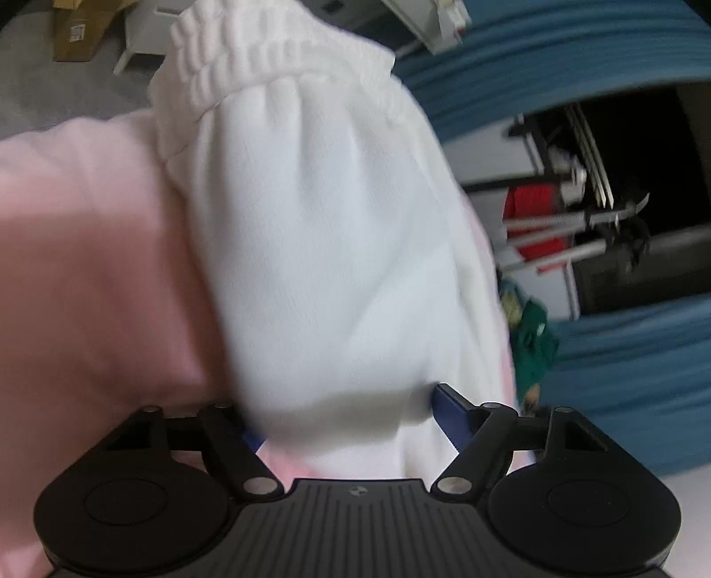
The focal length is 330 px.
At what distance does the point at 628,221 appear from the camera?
0.860m

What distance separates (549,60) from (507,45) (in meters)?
0.229

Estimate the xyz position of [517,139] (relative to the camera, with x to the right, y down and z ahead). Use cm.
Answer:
(80.8, -86.3, 138.3)

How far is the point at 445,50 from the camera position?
4.173ft

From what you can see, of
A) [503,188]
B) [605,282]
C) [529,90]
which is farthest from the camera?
[605,282]

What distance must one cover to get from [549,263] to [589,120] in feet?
4.454

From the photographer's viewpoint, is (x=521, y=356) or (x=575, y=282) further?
(x=575, y=282)

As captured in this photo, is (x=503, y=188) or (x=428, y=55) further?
(x=428, y=55)

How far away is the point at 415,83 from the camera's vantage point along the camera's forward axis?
1427 mm

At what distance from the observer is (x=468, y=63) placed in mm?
1282

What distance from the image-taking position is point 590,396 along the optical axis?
4.877ft

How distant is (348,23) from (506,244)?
143.7cm

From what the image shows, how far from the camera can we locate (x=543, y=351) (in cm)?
133.2

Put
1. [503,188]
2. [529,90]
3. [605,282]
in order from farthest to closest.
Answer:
1. [605,282]
2. [529,90]
3. [503,188]

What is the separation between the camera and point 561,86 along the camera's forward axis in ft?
3.676

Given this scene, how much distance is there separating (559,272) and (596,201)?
0.740 m

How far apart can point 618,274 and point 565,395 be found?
75.0 cm

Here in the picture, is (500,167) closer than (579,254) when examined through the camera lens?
No

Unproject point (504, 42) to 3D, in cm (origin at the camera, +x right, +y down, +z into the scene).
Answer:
(74.7, -135.6, 114.8)

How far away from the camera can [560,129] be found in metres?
1.658

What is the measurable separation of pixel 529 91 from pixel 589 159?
2.473 feet

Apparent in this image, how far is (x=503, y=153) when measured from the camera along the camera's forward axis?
144.3 centimetres

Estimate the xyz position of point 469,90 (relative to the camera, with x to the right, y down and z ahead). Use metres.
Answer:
(0.567, -1.101, 1.337)
